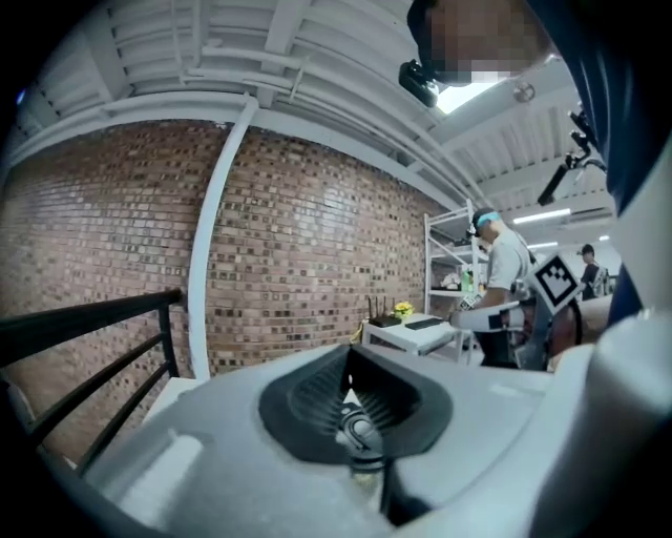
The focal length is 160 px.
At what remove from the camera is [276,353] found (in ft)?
3.201

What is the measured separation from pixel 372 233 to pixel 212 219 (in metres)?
1.212

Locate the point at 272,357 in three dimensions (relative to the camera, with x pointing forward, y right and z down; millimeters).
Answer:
(958, -469, 632)

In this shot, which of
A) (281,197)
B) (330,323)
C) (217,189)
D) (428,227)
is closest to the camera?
(217,189)

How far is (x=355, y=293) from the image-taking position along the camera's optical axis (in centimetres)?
128.8

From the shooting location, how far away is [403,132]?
55.91 inches

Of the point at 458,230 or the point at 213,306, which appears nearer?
the point at 213,306

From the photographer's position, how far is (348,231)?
1.287m

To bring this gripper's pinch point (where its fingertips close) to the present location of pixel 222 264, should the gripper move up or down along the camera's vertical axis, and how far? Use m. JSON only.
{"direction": "up", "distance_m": 0.069}

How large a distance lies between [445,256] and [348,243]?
113.8 cm

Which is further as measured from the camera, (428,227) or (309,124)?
(428,227)

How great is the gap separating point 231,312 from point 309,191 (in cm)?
102.3

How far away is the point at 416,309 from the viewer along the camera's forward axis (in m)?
1.628

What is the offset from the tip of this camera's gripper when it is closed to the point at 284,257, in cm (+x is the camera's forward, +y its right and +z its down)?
(94.1, -39.4, -11.4)

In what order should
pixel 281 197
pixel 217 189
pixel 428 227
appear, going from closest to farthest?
pixel 217 189 → pixel 281 197 → pixel 428 227

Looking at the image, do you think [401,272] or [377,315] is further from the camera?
[401,272]

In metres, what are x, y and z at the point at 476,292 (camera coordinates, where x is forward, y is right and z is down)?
(1.202, 1.272, 0.243)

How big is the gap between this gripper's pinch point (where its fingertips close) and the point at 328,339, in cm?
117.1

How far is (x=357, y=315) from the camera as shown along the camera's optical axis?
50.61 inches

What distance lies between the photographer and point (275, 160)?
1.024 metres

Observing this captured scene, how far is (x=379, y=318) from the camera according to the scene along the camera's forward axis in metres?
1.193

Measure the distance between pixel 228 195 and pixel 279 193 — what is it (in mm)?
358

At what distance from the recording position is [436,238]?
1840mm

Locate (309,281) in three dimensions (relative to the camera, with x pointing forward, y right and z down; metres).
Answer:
(1.124, -0.223, 0.104)

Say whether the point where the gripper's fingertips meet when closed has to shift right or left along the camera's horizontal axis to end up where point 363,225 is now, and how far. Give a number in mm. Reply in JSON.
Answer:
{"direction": "right", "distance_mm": 201}

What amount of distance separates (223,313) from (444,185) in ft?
10.158

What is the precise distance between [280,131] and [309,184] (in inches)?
21.16
